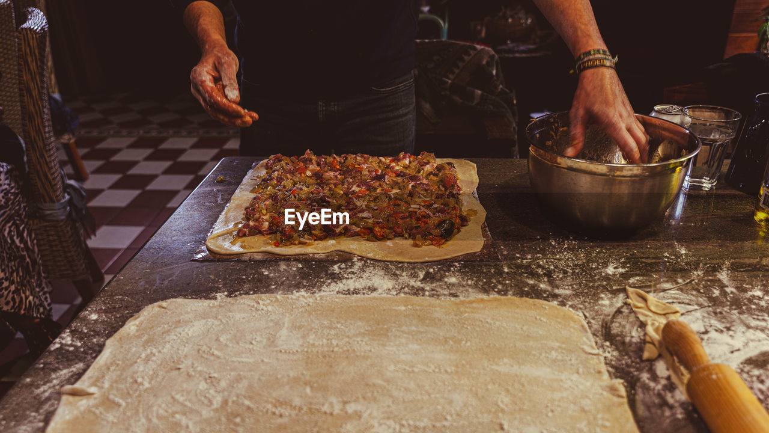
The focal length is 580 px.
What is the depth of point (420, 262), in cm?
80.6
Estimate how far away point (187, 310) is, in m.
0.713
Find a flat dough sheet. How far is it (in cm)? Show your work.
Pixel: (353, 243)
Endpoints: (212, 232), (480, 227)
Size in the image = sqrt((480 - 212)**2 + (232 - 227)**2) = 268 px
Actual size ~ 39.4 cm
Distance = focal length * actual size / size in the image = 580 * 39.4 / 268 = 85.3 cm
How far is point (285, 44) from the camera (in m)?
1.088
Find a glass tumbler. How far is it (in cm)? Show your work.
Pixel: (711, 139)
Endpoints: (703, 189), (714, 106)
Size in the image = sqrt((714 - 703)**2 + (189 - 106)**2) = 84 px
Actual size ~ 13.9 cm
Distance = focal length * actual size / size in the image = 580 * 13.9 / 84 = 96.0 cm
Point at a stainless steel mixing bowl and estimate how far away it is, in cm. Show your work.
Pixel: (604, 180)
Endpoints: (529, 175), (684, 175)
Size in the image = 684 - 529 = 155 px
Actual size ~ 21.6 cm
Distance = focal length * actual size / size in the image = 580 * 21.6 / 155 = 80.8 cm
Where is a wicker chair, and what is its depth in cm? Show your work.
Pixel: (47, 167)
Endpoints: (24, 10), (86, 301)
Size in the image = sqrt((86 - 24)**2 + (301 - 10)**2) = 298 px
Actual size ~ 65.7 cm
Distance = focal length * actual size / size in the image = 580 * 65.7 / 298 = 127.9 cm
